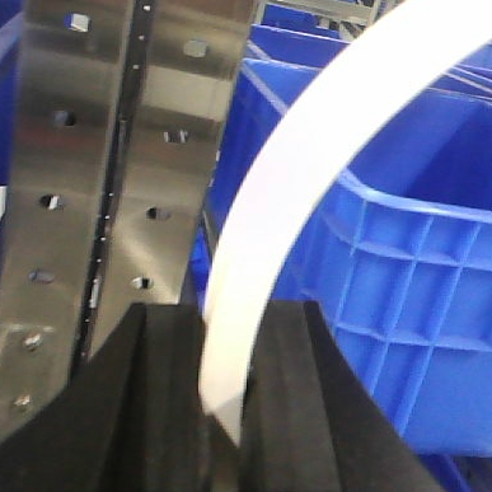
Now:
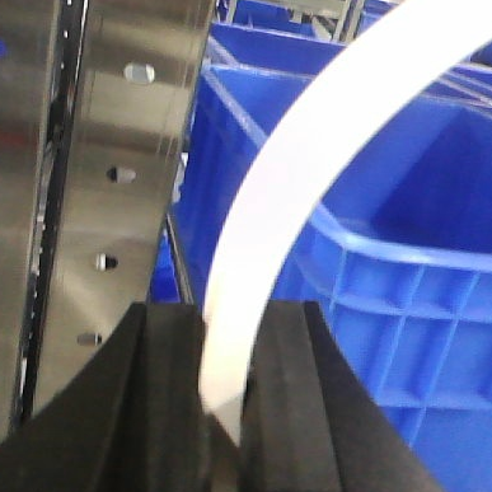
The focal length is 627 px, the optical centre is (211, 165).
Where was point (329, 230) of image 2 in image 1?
[353, 186]
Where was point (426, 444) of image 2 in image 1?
[434, 382]
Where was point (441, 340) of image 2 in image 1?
[447, 284]
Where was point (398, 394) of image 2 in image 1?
[408, 334]
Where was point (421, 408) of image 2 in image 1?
[428, 348]
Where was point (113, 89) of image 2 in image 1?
[170, 63]
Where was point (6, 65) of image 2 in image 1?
[85, 40]
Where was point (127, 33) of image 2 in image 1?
[183, 15]
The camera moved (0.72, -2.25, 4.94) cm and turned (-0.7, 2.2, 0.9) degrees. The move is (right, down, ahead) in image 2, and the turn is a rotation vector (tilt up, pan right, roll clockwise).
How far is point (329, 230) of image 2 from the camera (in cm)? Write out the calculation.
Same point in image 1: (353, 186)
Lens distortion: small
With the camera's turn undone = (353, 186) rotated by (0.7, -2.2, -0.9) degrees = (328, 176)
Shift in y = 176 - 230 = -54 px
Pixels from centre = 176 - 165 = 11 px
Depth = (focal length × move down - pixels from centre × move ahead) / shift = (627 × (-2.25) - 11 × 4.94) / (-54) = (-1410.75 - 54.34) / (-54) = -1465.09 / (-54) = 27.1 cm
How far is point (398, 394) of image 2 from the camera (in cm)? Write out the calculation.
Same point in image 1: (408, 334)
Lens distortion: small
With the camera's turn undone = (408, 334) rotated by (0.7, -2.2, -0.9) degrees = (384, 321)
Shift in y = 321 - 394 = -73 px
Pixels from centre = 321 - 165 = 156 px
Depth = (focal length × move down - pixels from centre × move ahead) / shift = (627 × (-2.25) - 156 × 4.94) / (-73) = (-1410.75 - 770.64) / (-73) = -2181.39 / (-73) = 29.9 cm
